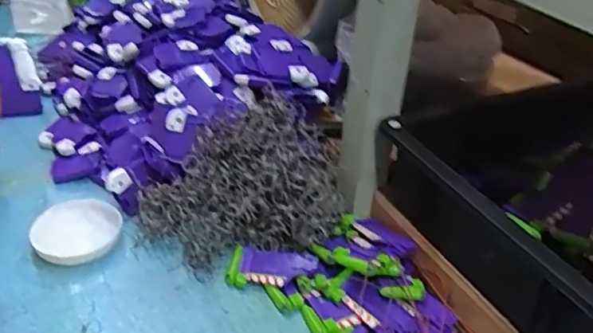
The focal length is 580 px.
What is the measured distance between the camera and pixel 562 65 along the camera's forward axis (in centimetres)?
95.6

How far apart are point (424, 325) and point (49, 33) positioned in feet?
3.010

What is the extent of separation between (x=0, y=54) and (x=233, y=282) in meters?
0.629

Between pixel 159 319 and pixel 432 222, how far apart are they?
0.281 metres

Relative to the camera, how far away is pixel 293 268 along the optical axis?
1.902ft

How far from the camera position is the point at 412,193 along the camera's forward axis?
1.932 ft

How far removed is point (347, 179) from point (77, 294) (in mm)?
297

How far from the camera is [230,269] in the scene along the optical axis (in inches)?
23.34

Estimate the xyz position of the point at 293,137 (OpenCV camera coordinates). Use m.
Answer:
(-0.003, -0.032, 0.627)

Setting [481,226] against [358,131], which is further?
[358,131]

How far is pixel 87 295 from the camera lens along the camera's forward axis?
57.0 cm

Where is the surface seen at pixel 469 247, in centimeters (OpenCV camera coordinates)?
(15.6, 7.3, 52.1)

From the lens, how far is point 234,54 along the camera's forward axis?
79.7 centimetres

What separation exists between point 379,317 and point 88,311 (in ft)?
0.911

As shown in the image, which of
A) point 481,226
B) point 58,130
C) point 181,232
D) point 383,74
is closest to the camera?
point 481,226

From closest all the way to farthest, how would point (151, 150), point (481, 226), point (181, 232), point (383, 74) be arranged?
point (481, 226)
point (383, 74)
point (181, 232)
point (151, 150)

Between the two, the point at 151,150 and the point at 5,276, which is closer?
the point at 5,276

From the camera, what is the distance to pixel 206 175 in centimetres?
63.8

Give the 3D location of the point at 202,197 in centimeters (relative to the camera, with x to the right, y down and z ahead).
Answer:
(-10.4, 3.5, 63.6)

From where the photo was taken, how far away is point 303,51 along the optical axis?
32.22 inches

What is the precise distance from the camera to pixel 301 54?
2.630 feet

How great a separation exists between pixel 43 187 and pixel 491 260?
0.517 m
